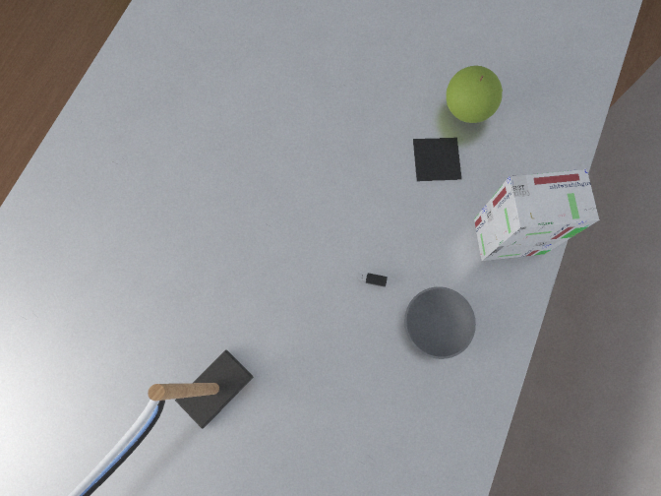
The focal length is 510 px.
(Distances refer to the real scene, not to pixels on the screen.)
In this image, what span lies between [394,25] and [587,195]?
1.446ft

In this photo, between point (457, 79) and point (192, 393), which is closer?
point (192, 393)

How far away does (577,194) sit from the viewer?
57.4cm

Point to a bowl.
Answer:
(440, 323)

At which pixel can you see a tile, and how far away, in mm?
[437,159], 764 mm

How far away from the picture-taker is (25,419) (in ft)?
2.26

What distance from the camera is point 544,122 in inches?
30.71

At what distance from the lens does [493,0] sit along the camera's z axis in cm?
83.8

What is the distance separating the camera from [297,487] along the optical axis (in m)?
0.66

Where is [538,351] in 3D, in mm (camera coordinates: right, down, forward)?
(579, 289, 1381)

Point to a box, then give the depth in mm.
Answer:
(535, 214), 570 mm

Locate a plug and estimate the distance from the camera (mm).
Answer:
(374, 279), 711 mm

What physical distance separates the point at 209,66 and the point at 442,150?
38.7 cm

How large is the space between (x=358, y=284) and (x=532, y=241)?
0.24 meters

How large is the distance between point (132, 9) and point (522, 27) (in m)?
0.64

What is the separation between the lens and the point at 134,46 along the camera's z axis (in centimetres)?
82.6

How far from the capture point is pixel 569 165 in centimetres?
76.1

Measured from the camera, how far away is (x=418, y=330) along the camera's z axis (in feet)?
2.29

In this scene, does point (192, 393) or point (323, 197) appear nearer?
point (192, 393)

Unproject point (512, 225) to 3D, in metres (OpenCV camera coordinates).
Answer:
(0.215, -0.026, 0.587)

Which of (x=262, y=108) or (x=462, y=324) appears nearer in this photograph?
(x=462, y=324)
